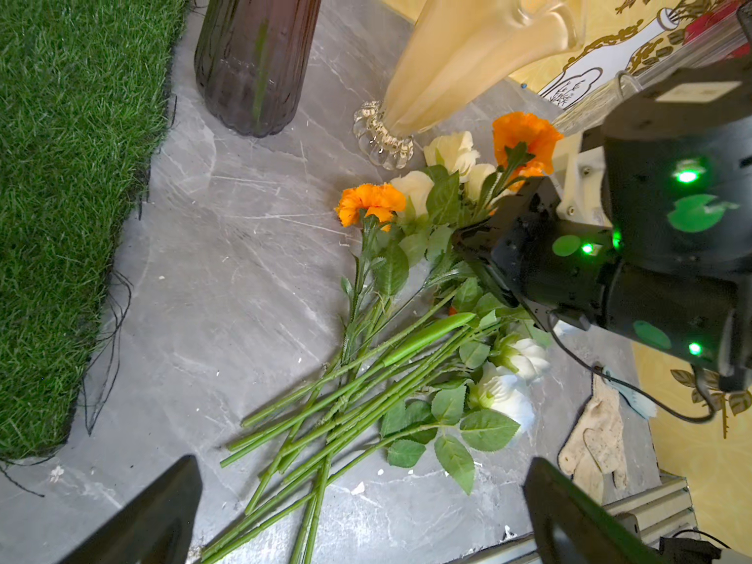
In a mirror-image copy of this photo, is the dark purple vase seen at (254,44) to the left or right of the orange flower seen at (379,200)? right
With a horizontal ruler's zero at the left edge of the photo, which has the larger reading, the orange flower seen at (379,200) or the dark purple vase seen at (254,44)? the orange flower
